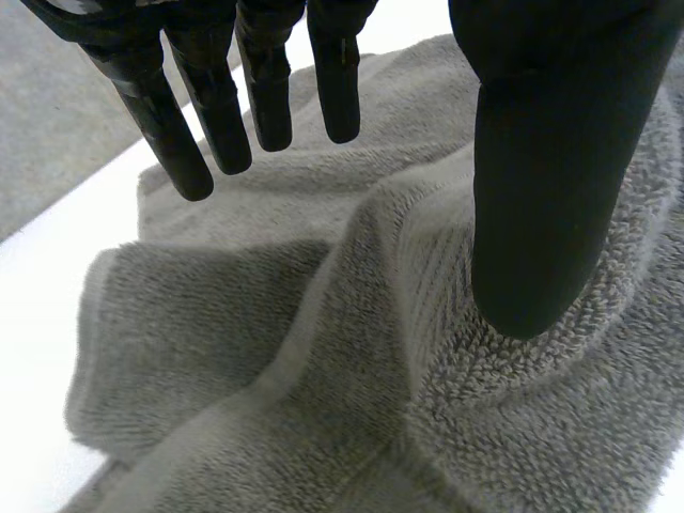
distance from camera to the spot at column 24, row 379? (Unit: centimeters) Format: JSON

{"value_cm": 32.6}

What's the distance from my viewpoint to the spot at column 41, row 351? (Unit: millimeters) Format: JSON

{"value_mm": 344}

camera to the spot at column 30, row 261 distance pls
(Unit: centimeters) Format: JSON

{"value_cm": 46.0}

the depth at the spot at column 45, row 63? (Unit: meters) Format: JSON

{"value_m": 0.513}

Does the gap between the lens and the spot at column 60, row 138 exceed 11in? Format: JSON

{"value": true}

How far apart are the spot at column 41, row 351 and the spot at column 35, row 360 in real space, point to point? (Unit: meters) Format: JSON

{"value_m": 0.009}

